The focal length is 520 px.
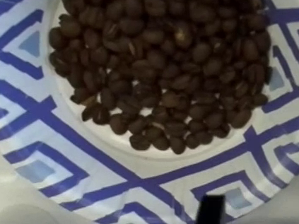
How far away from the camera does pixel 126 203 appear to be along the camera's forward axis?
239 mm

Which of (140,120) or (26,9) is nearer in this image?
(26,9)

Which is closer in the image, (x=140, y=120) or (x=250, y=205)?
(x=250, y=205)

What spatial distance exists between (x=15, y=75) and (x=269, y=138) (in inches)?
4.37

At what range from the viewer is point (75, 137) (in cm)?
25.2

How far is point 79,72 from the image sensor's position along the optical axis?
249 millimetres

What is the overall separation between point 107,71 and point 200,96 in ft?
0.145

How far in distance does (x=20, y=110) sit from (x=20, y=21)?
1.44 inches

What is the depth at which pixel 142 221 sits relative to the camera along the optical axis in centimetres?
23.4

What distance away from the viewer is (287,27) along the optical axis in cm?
21.2

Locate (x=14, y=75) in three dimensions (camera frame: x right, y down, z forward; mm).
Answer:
(-54, -15, 236)

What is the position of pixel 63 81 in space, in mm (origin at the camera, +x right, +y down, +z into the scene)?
(-38, -13, 255)

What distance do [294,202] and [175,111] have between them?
7.9 cm

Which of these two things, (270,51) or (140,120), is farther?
(140,120)

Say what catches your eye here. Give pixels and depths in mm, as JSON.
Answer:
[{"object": "bean-filled bowl", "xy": [34, 140], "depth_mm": 238}]

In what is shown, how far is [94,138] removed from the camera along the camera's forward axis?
0.257m

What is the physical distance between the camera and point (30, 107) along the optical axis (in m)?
0.241

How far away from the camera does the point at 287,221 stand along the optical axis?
26.3 centimetres
